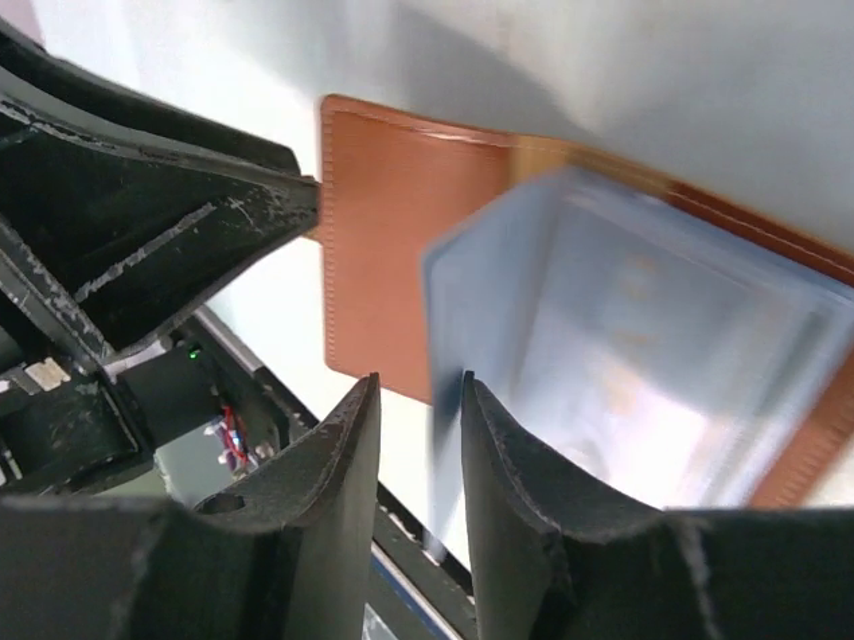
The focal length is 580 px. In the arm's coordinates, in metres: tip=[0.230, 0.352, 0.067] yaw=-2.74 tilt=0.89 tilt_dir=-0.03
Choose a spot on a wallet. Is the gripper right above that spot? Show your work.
Wallet: pixel (414, 168)
Going straight down, the gripper lands at: (488, 350)
Gap right in the image ≈ -0.043 m
Gap up in the image ≈ 0.040 m
Image right, in the arm's axes = (cos(yaw), sin(yaw)) = (cos(-2.74), sin(-2.74)) = (-0.920, -0.391)
Image up, in the arm's axes = (-sin(yaw), cos(yaw)) = (0.391, -0.920)
Move = gap right × image right + gap up × image up = -0.043 × (-0.920, -0.391) + 0.040 × (0.391, -0.920) = (0.055, -0.020) m
Goal = tip + move = (0.230, 0.352) + (0.055, -0.020) = (0.285, 0.332) m
Distance to move = √(0.055² + (-0.020)²) = 0.059 m
Lined up (within 0.02 m)? 0.059 ≥ 0.02, so no
